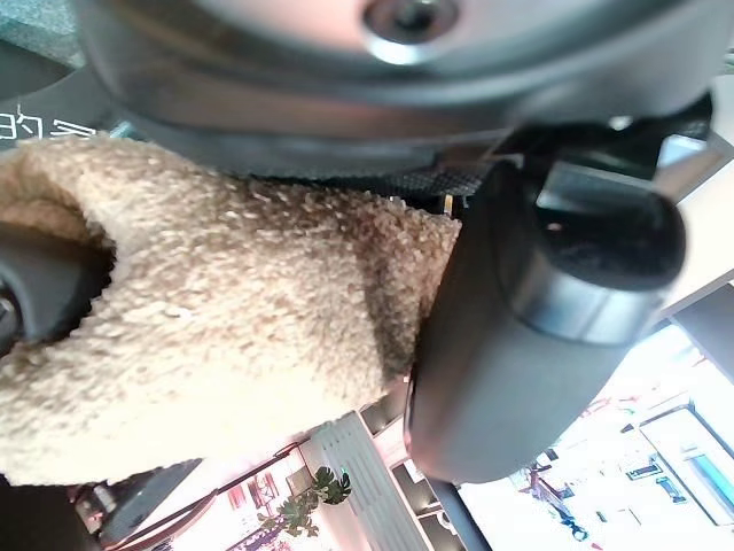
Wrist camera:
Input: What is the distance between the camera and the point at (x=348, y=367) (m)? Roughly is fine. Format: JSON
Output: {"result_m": 0.08}
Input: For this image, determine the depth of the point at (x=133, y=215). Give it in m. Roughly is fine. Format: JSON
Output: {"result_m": 0.07}
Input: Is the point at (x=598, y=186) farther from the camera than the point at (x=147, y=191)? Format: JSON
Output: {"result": false}
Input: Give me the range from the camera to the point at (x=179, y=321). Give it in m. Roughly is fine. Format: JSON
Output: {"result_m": 0.07}
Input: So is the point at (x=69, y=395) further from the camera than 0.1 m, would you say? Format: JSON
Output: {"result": false}
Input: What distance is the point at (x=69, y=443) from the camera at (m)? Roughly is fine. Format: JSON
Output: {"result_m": 0.07}
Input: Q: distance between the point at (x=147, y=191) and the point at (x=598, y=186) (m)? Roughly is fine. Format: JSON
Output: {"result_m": 0.08}
